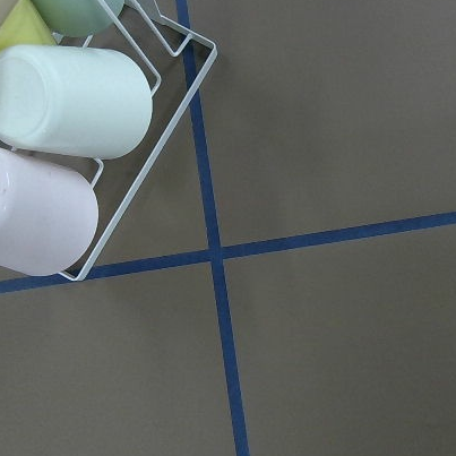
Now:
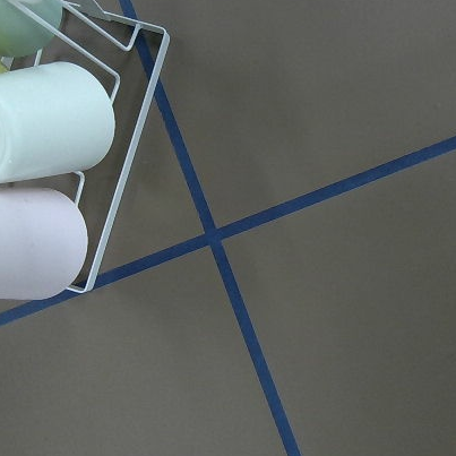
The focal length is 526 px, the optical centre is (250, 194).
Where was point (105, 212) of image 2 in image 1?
[116, 206]
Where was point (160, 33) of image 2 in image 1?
[209, 47]
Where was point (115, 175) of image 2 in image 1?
[134, 172]
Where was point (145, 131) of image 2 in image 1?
[173, 137]
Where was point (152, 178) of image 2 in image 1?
[169, 183]
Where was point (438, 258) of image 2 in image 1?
[434, 325]
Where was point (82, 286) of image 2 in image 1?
[74, 275]
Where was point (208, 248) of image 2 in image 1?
[209, 264]
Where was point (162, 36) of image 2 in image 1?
[210, 51]
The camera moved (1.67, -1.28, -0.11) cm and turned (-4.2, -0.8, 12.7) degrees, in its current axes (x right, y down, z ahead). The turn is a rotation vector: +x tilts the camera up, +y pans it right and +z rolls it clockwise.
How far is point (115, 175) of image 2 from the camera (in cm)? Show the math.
In image 1: (134, 172)
Lens distortion: small
With the camera's turn undone = (134, 172) rotated by (4.2, 0.8, -12.7) degrees = (135, 159)
Disparity in x = 135 - 115 = 20 px
Pixels from centre = 135 - 250 = -115 px
Depth = (focal length × move right - pixels from centre × move ahead) / disparity = (526 × 1.67 - (-115) × (-0.11)) / 20 = (878.42 - 12.65) / 20 = 865.77 / 20 = 43.3 cm
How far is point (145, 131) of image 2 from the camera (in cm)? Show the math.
In image 1: (173, 137)
Lens distortion: small
With the camera's turn undone = (173, 137) rotated by (4.2, 0.8, -12.7) degrees = (165, 116)
Disparity in x = 165 - 145 = 20 px
Pixels from centre = 165 - 250 = -85 px
Depth = (focal length × move right - pixels from centre × move ahead) / disparity = (526 × 1.67 - (-85) × (-0.11)) / 20 = (878.42 - 9.35) / 20 = 869.07 / 20 = 43.5 cm
